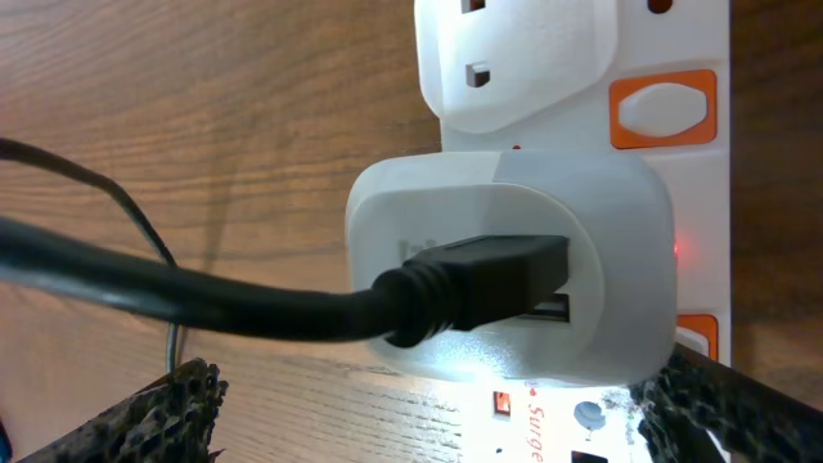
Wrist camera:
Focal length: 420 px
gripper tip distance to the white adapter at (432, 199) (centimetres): 4.3
